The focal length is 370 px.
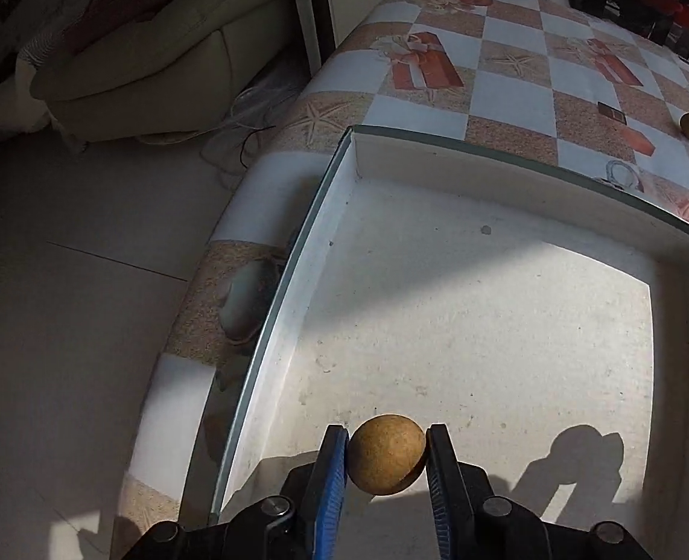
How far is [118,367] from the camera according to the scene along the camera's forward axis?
815mm

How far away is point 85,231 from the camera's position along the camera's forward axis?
1055 millimetres

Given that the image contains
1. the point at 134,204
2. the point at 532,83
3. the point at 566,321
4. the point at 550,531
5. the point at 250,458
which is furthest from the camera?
the point at 134,204

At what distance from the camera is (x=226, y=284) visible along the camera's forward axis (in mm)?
182

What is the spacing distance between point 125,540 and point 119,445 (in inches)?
31.07

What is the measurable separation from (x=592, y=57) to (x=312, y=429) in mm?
404

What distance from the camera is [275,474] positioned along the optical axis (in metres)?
0.139

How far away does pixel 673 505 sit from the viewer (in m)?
0.100

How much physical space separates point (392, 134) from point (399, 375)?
0.115 m

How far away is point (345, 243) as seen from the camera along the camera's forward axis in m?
0.184

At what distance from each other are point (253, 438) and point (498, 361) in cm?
10.6

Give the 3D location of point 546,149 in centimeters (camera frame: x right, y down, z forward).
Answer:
(12.6, -9.0, 20.6)

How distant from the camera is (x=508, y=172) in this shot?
0.545 ft

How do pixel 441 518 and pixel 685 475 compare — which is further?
pixel 685 475

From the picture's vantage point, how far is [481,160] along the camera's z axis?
0.547 ft

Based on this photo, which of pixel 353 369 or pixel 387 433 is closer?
pixel 387 433

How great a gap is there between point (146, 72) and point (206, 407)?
992 mm

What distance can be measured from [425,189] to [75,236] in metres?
1.320

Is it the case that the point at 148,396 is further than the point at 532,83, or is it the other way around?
the point at 532,83

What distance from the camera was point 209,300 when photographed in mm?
180

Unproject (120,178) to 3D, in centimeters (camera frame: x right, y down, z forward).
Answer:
(-80.2, -39.1, 113.2)

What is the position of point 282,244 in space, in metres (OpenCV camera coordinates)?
(-0.031, -0.019, 0.188)

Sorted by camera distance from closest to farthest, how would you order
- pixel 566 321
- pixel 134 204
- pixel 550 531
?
pixel 550 531 < pixel 566 321 < pixel 134 204
